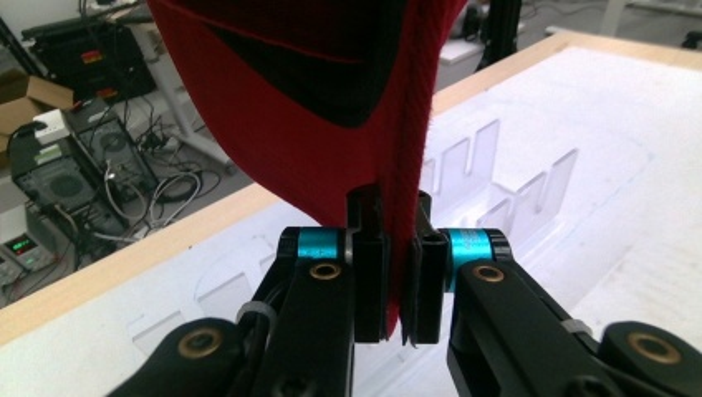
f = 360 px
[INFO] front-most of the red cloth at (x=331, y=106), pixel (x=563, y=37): the red cloth at (x=331, y=106)
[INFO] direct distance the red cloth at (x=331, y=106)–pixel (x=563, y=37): 673mm
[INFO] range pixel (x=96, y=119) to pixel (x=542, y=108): 1522mm
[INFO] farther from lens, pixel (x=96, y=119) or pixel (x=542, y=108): pixel (x=96, y=119)
